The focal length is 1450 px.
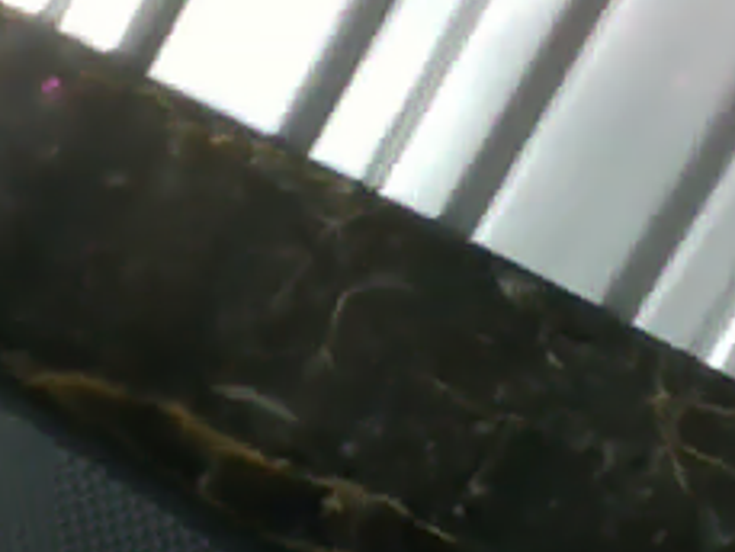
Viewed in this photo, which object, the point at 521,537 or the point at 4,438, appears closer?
the point at 4,438

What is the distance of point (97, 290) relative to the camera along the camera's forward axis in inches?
11.89

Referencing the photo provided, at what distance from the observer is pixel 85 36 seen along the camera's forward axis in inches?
11.90

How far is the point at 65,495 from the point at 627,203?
5.01 inches

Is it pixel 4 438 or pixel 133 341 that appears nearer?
pixel 4 438

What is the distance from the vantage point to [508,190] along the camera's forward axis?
0.299 m

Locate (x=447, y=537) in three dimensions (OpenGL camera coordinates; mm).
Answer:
(17, -54, -299)

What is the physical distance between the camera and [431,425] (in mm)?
299

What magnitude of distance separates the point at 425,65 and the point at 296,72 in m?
0.026

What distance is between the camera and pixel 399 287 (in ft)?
0.981

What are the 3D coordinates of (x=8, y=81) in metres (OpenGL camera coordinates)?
(-0.075, 0.040, -0.303)

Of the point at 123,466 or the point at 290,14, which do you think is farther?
the point at 290,14

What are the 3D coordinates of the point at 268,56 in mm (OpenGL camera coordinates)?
(-21, 45, -301)

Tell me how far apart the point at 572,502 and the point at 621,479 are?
11 mm

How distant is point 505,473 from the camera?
0.298 metres

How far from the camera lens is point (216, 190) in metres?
0.301

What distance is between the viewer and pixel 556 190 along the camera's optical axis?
0.979ft

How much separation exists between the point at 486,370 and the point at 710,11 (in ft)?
0.278

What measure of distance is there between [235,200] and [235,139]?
0.041 feet

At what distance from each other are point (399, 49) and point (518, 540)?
0.104m

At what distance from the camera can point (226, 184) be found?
0.987 ft
